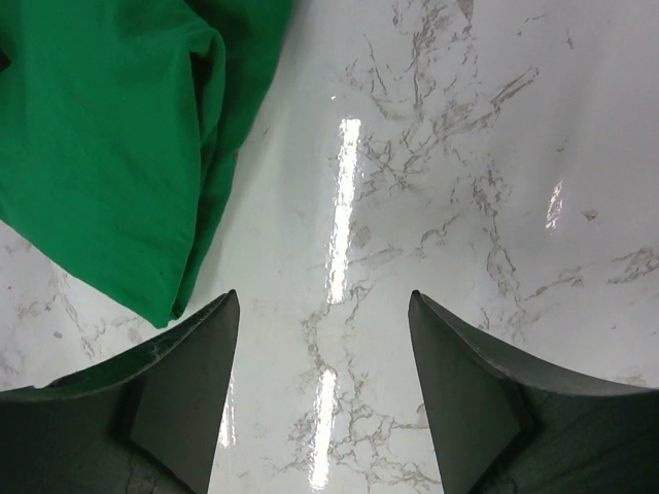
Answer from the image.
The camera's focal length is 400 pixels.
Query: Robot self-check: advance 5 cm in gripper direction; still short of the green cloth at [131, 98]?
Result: yes
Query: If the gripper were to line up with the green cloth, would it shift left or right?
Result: left
